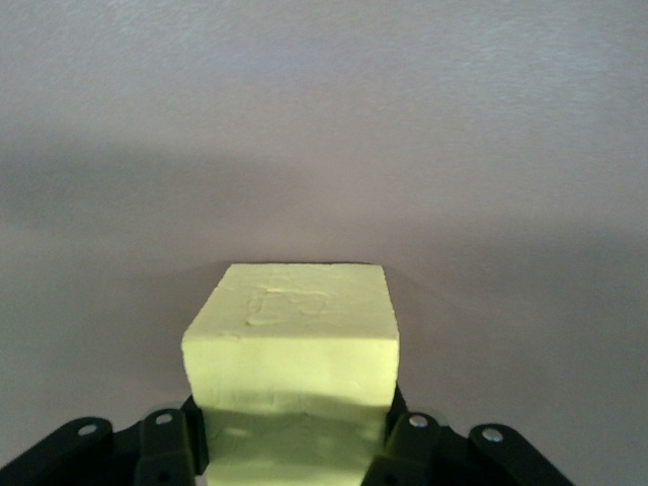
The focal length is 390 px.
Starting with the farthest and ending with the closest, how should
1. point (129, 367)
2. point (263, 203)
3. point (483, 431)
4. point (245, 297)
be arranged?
point (129, 367)
point (263, 203)
point (245, 297)
point (483, 431)

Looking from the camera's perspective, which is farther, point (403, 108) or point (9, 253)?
point (9, 253)

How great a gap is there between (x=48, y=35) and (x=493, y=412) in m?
0.244

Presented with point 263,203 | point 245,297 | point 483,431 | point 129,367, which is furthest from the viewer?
point 129,367

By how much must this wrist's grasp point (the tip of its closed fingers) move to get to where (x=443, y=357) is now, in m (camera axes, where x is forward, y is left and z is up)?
(0.014, -0.064, 0.012)

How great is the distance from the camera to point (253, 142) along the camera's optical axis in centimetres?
15.3

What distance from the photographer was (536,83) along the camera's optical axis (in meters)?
0.142

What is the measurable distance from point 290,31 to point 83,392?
0.192 m

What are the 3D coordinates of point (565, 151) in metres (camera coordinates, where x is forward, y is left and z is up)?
(0.149, -0.091, 0.037)

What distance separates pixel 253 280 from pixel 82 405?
0.413 ft

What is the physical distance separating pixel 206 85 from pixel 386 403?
0.424 feet

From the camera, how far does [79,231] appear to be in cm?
16.7

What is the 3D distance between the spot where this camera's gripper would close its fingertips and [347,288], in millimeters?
55

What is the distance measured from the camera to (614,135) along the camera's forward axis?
0.146 meters

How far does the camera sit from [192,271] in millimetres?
171

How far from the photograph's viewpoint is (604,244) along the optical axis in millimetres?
159

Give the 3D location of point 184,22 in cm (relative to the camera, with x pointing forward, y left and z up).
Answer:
(14.1, 5.2, 8.1)

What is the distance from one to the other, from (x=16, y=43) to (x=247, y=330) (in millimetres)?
139

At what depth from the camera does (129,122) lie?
15.2 cm

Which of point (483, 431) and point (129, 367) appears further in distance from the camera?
point (129, 367)

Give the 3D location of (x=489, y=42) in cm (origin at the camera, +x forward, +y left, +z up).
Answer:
(13.8, -5.8, 7.3)

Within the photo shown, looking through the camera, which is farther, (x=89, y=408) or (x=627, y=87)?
(x=89, y=408)

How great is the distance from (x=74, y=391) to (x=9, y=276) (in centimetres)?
6.3

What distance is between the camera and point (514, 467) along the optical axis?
0.094 m

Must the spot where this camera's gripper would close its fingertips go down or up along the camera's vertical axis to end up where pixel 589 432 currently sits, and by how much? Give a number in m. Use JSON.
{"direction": "down", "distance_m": 0.027}

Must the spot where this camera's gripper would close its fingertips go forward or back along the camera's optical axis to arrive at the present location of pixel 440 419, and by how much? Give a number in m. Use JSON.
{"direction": "forward", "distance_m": 0.023}

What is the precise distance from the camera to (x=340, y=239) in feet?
0.536
